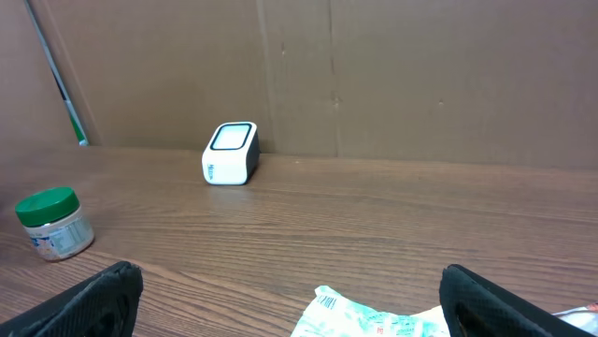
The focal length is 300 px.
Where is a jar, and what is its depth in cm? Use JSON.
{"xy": [50, 215], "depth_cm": 39.4}
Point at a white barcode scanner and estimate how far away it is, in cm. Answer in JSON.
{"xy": [231, 153], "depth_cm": 56.2}
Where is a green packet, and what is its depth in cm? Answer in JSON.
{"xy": [334, 317], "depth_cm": 26.9}
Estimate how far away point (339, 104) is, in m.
0.611
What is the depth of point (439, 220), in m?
0.419
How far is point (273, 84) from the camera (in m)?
0.645
